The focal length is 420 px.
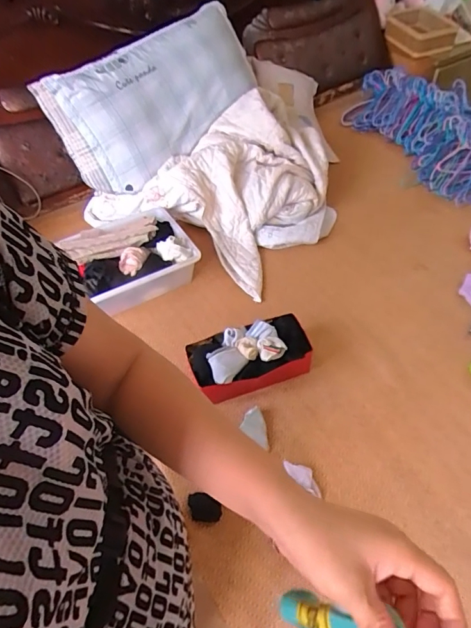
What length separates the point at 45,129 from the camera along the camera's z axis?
135.5cm

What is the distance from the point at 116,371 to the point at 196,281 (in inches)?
33.15

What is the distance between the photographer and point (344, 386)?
999 mm

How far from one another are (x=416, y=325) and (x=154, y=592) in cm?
93.4

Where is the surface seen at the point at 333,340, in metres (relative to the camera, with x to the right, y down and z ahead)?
(0.259, 0.070, 1.097)

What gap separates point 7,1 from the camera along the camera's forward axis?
3.965ft

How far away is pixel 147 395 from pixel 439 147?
1452 millimetres

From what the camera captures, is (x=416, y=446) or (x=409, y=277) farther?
(x=409, y=277)

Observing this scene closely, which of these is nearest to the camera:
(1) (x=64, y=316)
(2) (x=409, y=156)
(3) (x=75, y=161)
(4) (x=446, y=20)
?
(1) (x=64, y=316)

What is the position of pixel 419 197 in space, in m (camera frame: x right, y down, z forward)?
(0.618, -0.394, 1.390)

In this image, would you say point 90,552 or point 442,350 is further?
point 442,350

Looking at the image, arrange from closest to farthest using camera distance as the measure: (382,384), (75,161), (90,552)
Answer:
(90,552) < (382,384) < (75,161)

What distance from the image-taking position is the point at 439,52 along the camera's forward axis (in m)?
1.679

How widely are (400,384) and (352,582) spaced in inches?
30.79

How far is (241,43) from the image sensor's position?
1.572 metres

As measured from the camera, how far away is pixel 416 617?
29.9cm

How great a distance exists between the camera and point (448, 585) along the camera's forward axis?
28.4 cm

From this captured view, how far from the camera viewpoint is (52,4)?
1.261 meters

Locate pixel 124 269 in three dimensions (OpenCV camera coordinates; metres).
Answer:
(-0.304, -0.123, 1.137)

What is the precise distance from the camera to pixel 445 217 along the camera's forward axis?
132.5 centimetres

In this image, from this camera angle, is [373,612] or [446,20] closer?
[373,612]

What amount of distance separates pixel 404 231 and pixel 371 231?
0.324 ft

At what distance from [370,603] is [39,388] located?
25.4 centimetres
